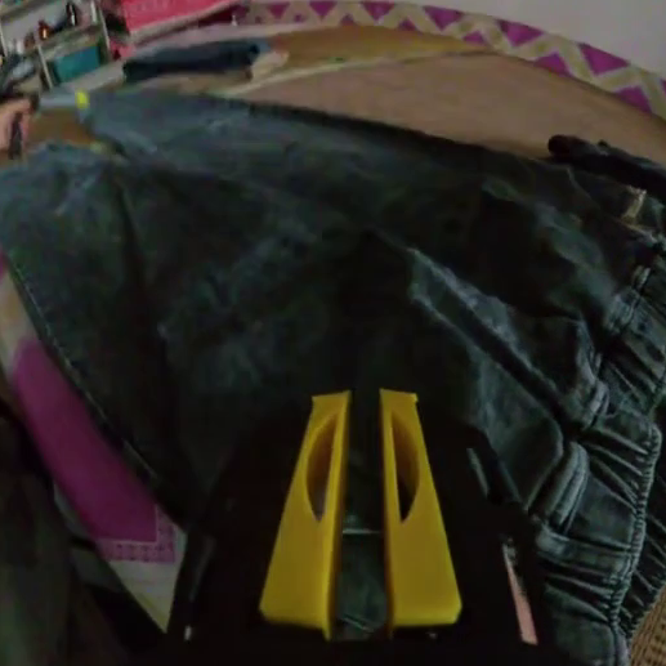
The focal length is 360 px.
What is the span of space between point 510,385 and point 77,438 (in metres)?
0.30

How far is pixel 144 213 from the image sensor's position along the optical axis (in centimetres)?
38.1

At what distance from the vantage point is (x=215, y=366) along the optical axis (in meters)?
0.24

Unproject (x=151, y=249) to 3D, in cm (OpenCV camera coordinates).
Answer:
(-17.8, -8.6, 33.6)

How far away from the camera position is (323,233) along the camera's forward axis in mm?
314

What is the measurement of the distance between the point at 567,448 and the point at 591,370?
6.5 cm

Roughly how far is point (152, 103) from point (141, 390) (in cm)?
73.0

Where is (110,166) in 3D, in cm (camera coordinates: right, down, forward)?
(-34.9, -27.1, 49.5)

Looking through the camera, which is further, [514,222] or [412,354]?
[514,222]

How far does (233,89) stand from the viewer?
70.8 cm

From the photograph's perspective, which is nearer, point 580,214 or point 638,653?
point 638,653

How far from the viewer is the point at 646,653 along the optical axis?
10.8 cm

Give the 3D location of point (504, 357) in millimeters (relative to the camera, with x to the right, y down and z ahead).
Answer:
(104, 12, 206)

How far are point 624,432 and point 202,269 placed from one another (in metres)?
0.33

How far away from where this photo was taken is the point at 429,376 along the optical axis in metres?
0.21

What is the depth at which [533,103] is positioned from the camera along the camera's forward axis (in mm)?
743

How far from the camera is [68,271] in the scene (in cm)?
34.7

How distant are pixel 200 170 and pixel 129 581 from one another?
445mm

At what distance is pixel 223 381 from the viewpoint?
23.0 cm

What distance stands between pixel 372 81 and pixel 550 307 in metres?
0.76

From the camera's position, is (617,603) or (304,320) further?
(304,320)
